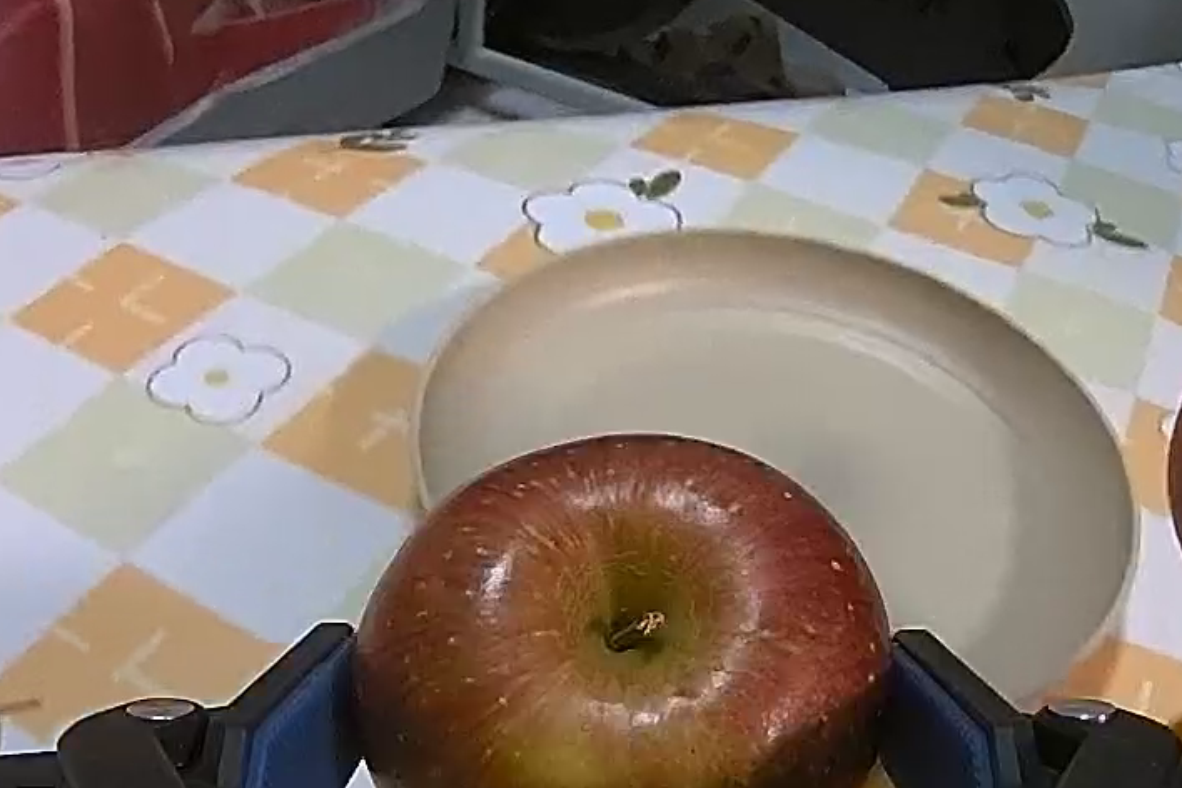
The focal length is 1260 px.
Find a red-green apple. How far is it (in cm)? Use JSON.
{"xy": [623, 678], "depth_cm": 12.5}
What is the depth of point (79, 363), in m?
0.362
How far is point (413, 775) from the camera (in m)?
0.126
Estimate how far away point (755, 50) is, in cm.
147.9
